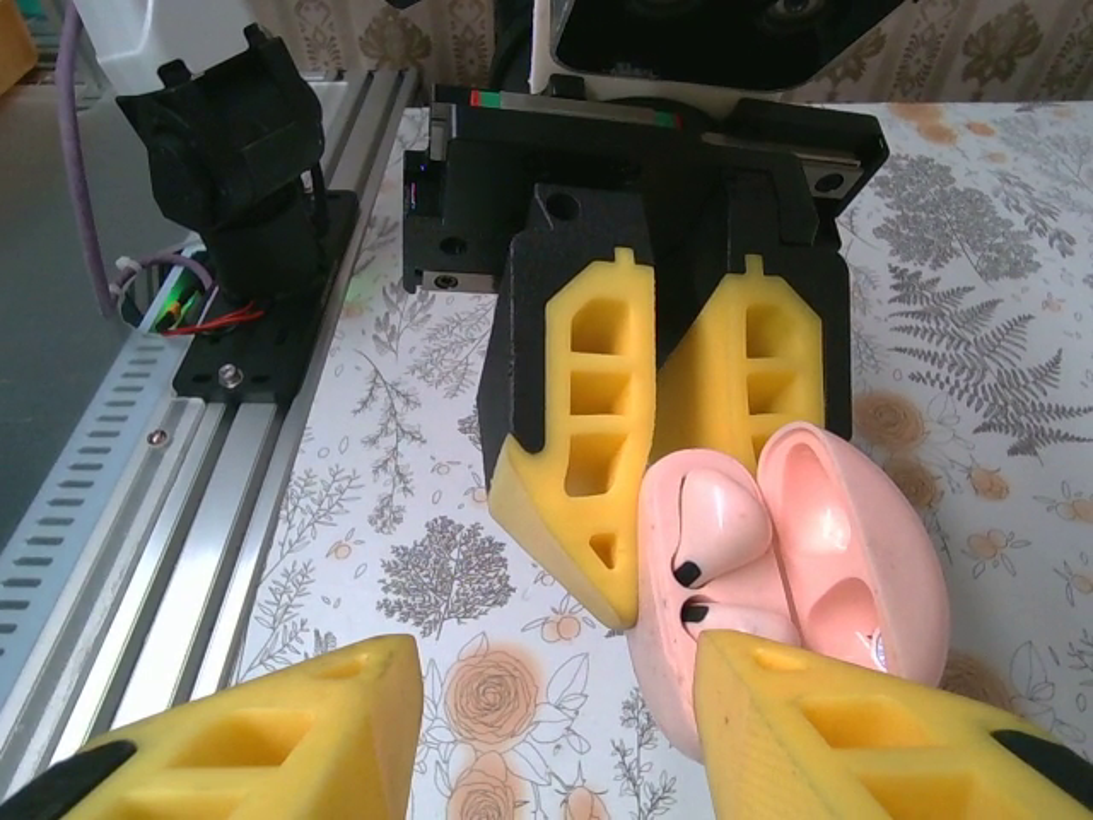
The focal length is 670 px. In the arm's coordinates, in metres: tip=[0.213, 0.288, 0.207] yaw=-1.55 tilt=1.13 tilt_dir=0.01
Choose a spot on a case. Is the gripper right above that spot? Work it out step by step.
Case: pixel (820, 590)
Where the gripper would land: below the picture
Offset right in the picture ≈ 0.039 m
Offset up in the picture ≈ 0.010 m
Picture right, in the arm's axes = (cos(yaw), sin(yaw)) = (cos(-1.55), sin(-1.55)) = (0.021, -1.000)
Picture up, in the arm's axes = (-sin(yaw), cos(yaw)) = (1.000, 0.021)
Move = offset right × picture right + offset up × picture up = 0.039 × (0.021, -1.000) + 0.010 × (1.000, 0.021) = (0.011, -0.039) m
Goal = tip + move = (0.213, 0.288) + (0.011, -0.039) = (0.224, 0.249) m
Length of the move = √(0.011² + (-0.039)²) = 0.041 m
Lined up (within 0.02 m)? 0.041 ≥ 0.02, so no
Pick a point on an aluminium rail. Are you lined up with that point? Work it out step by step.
Aluminium rail: pixel (205, 462)
Where the gripper would land: below the picture
Offset right in the picture ≈ -0.183 m
Offset up in the picture ≈ 0.177 m
Picture right, in the arm's axes = (cos(yaw), sin(yaw)) = (cos(-1.55), sin(-1.55)) = (0.021, -1.000)
Picture up, in the arm's axes = (-sin(yaw), cos(yaw)) = (1.000, 0.021)
Move = offset right × picture right + offset up × picture up = -0.183 × (0.021, -1.000) + 0.177 × (1.000, 0.021) = (0.173, 0.187) m
Goal = tip + move = (0.213, 0.288) + (0.173, 0.187) = (0.386, 0.475) m
Length of the move = √(0.173² + 0.187²) = 0.255 m
Lined up (within 0.02 m)? 0.255 ≥ 0.02, so no
